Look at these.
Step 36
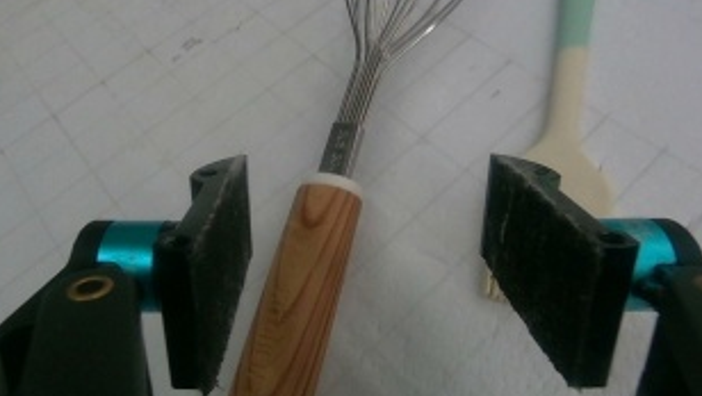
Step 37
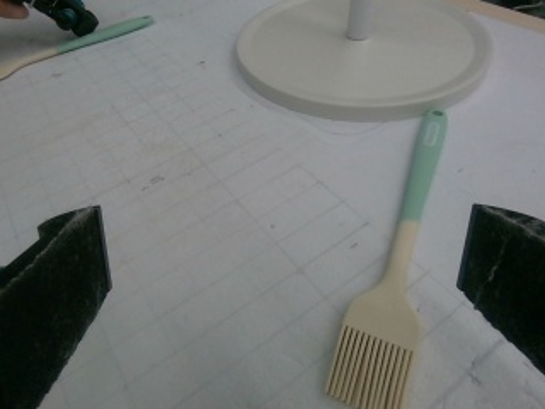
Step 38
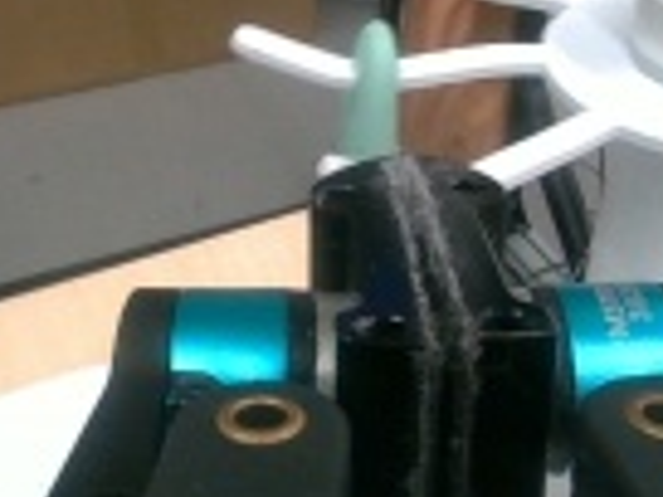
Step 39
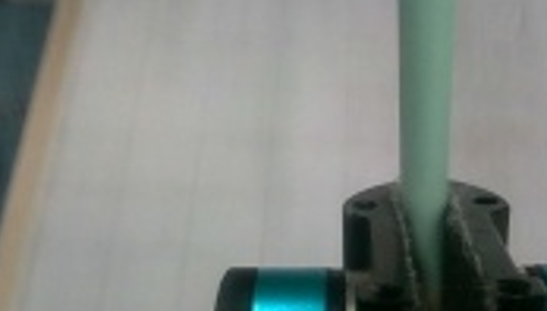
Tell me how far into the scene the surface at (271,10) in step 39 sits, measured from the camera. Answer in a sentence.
The camera is separated from the surface at (271,10) in step 39 by 255 mm.
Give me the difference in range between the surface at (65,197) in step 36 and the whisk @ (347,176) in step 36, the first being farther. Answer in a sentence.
The range offset of the surface at (65,197) in step 36 beyond the whisk @ (347,176) in step 36 is 27 mm.
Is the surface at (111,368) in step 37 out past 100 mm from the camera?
yes
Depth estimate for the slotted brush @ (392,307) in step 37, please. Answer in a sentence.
The distance from the camera to the slotted brush @ (392,307) in step 37 is 166 mm.
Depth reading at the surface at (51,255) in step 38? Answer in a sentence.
The surface at (51,255) in step 38 has a depth from the camera of 1646 mm.
